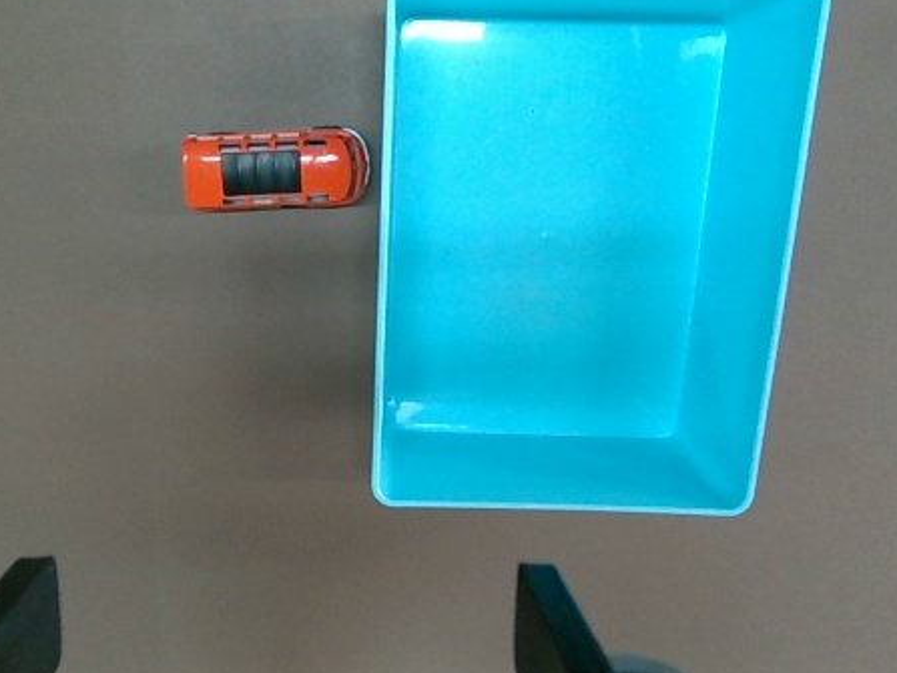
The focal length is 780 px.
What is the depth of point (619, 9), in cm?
48.0
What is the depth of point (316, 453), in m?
0.591
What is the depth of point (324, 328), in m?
0.568
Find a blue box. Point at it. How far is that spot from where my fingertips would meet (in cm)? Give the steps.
Where the fingertips would meet: at (295, 583), depth ~ 16.4 cm
Blue box: at (596, 135), depth ~ 52.9 cm
Ahead = object depth - fingertip depth = 52.9 - 16.4 = 36.5 cm
Right of the fingertips ~ 18.2 cm
Down from the fingertips ~ -17.2 cm
Distance = sqrt(ahead**2 + right**2 + down**2) = sqrt(36.5**2 + 18.2**2 + (-17.2)**2) = 44.3 cm
